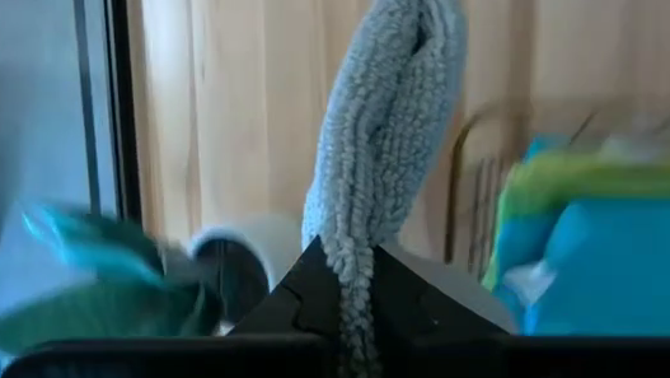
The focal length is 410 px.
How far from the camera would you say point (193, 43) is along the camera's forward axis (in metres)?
0.413

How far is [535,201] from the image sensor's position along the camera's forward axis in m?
0.261

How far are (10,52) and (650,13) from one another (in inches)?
100.00

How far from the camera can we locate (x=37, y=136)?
76.41 inches

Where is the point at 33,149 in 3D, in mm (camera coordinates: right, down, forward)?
(-1526, -199, 1972)

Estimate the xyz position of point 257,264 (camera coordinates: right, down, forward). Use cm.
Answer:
(-6.4, 6.1, 33.3)

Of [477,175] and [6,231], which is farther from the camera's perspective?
[6,231]

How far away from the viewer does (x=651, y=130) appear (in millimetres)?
270

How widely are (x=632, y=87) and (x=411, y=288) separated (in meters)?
0.277

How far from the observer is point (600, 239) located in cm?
24.0

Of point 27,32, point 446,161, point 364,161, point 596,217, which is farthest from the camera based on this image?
point 27,32

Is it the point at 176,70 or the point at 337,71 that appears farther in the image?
the point at 176,70

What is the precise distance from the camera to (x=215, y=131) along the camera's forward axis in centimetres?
41.7

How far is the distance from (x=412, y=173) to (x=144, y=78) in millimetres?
435

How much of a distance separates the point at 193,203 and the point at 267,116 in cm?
13.5

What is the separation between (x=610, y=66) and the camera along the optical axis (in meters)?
0.274

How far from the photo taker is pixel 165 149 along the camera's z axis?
1.476 ft

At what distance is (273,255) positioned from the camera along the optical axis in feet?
1.075

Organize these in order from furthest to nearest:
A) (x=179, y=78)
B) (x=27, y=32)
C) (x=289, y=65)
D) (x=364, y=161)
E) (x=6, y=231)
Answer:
(x=6, y=231), (x=27, y=32), (x=179, y=78), (x=289, y=65), (x=364, y=161)

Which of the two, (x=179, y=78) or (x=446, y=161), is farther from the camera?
(x=179, y=78)

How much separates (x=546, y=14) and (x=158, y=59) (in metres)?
0.370

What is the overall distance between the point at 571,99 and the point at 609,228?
95mm

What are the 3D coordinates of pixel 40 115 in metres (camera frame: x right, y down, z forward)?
(-1.447, -0.361, 1.910)
